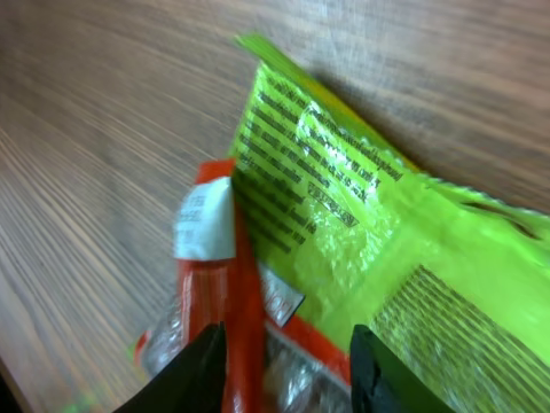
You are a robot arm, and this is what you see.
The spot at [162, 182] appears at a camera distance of 178 mm.
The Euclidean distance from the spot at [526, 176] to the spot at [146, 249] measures 167 mm.
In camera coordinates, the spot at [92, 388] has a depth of 246 mm.
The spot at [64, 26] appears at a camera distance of 216 mm.
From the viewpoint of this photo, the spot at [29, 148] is 262 mm away.
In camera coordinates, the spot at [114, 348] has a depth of 223 mm.
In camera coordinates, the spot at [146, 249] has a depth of 192 mm.
